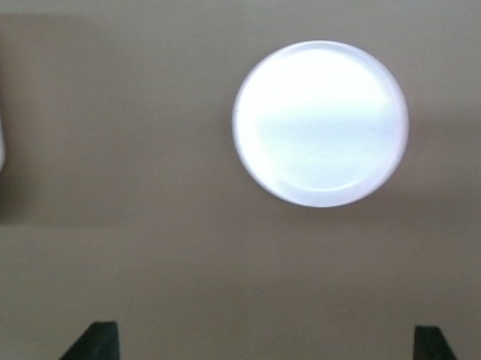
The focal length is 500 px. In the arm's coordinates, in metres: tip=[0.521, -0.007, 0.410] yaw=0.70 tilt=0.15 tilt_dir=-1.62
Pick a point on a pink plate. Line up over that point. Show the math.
Pink plate: at (322, 122)
Going straight down, the gripper lands at: (329, 126)
Gap right in the picture ≈ -0.008 m
Gap up in the picture ≈ 0.004 m
Picture right, in the arm's axes = (cos(yaw), sin(yaw)) = (cos(0.70), sin(0.70)) = (0.765, 0.644)
Picture up, in the arm's axes = (-sin(yaw), cos(yaw)) = (-0.644, 0.765)
Move = gap right × picture right + gap up × picture up = -0.008 × (0.765, 0.644) + 0.004 × (-0.644, 0.765) = (-0.009, -0.002) m
New position = tip + move = (0.521, -0.007) + (-0.009, -0.002) = (0.512, -0.009) m
Distance to move = √((-0.009)² + (-0.002)²) = 0.009 m
Lined up already (within 0.02 m)? 0.009 < 0.02, so yes
